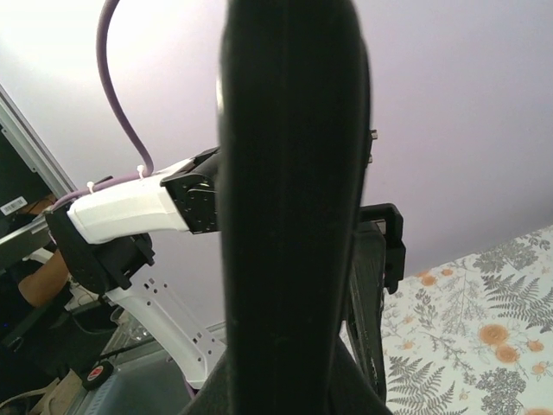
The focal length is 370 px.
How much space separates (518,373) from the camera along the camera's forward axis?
493 millimetres

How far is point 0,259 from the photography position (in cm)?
96.6

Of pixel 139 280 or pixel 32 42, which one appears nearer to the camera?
pixel 139 280

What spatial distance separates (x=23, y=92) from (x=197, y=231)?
614 mm

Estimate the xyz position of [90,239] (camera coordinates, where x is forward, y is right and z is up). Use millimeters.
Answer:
(441, -220, -38)

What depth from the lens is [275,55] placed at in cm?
4.9

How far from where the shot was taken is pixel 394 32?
0.637 m

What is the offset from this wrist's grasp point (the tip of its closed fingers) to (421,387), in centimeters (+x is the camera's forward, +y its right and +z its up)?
(44.7, 21.2, -23.3)

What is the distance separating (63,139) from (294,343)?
83.5cm

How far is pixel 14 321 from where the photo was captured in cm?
326.1

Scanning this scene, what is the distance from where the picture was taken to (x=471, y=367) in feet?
1.751

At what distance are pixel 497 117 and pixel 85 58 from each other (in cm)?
77.1

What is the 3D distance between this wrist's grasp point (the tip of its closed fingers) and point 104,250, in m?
0.421

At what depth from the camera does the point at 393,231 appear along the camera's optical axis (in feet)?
0.740

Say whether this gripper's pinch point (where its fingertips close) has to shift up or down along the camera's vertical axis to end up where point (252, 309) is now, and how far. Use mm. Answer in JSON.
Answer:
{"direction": "up", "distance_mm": 18}

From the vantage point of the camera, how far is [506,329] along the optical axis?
1.831 ft

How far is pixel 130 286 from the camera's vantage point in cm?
47.7

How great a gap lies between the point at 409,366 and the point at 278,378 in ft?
1.980

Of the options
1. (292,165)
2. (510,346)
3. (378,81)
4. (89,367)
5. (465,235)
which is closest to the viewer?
(292,165)

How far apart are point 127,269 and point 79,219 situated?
0.302 ft

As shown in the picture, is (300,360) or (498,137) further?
(498,137)

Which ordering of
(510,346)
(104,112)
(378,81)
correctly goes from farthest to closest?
(104,112), (378,81), (510,346)

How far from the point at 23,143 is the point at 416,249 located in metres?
0.846

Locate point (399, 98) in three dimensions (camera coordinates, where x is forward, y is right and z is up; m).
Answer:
(0.680, 0.227, 0.201)

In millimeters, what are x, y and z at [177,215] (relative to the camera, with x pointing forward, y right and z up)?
(344, -91, -8)

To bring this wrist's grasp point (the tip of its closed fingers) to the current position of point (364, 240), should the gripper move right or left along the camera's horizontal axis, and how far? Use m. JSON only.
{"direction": "right", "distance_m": 0.043}

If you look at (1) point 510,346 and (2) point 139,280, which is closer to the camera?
(2) point 139,280
